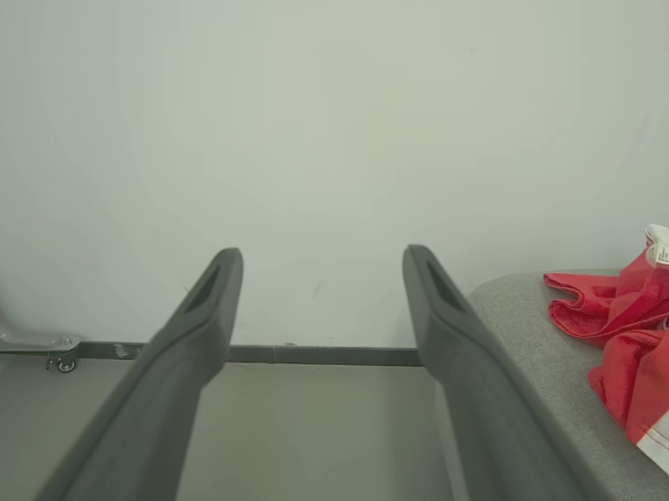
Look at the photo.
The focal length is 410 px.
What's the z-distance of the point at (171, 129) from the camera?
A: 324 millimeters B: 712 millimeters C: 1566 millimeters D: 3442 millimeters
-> B
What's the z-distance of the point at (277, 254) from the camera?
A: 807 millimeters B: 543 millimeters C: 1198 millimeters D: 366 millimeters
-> A
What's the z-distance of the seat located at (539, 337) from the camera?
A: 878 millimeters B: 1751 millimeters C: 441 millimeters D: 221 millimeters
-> C
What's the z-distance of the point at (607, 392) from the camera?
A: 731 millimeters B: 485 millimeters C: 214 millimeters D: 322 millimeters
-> D
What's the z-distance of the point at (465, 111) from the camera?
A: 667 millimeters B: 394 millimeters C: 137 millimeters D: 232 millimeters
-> A
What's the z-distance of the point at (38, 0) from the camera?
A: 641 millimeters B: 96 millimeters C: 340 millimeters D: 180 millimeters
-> A
